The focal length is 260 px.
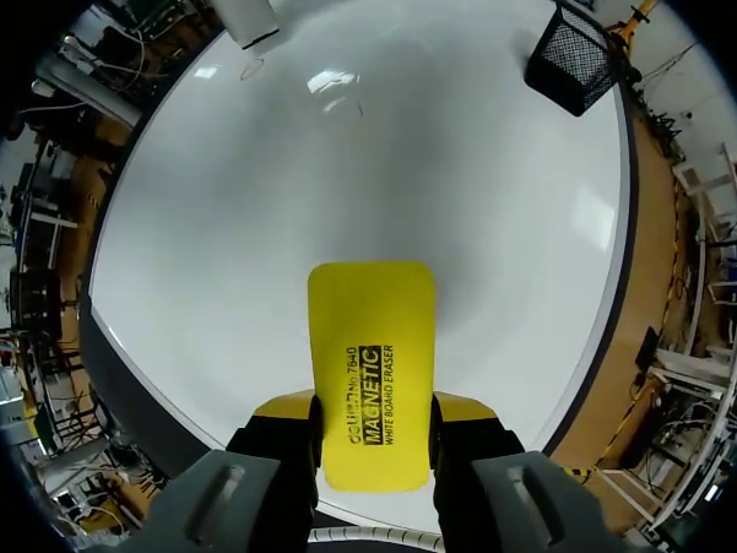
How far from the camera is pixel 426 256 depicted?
0.17 metres

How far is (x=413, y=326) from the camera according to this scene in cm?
9.0

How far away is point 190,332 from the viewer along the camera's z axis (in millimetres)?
190

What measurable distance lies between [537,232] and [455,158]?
0.09 metres

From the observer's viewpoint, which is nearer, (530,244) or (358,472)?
(358,472)

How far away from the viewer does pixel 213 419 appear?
18.5cm

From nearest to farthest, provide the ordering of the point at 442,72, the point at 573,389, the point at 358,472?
the point at 358,472 < the point at 573,389 < the point at 442,72

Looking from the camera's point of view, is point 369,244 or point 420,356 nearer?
point 420,356

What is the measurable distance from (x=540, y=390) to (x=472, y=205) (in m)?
0.16

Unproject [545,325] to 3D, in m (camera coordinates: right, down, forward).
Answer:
(0.135, 0.037, 0.162)

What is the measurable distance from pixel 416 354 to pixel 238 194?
0.19 meters

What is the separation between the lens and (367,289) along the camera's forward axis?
0.09m

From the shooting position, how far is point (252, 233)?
0.612 feet

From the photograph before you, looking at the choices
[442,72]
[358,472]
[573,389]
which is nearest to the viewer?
[358,472]

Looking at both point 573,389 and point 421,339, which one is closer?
point 421,339

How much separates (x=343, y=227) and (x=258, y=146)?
0.368ft

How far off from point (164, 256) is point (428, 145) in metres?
0.26

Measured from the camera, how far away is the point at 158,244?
198 mm

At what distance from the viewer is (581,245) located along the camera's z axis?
161mm

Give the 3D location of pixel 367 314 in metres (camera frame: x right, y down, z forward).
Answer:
(0.000, 0.013, 0.090)

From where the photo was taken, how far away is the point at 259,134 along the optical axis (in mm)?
191

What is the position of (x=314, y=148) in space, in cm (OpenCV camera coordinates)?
(-4.3, -10.1, 18.5)

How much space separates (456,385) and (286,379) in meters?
0.13
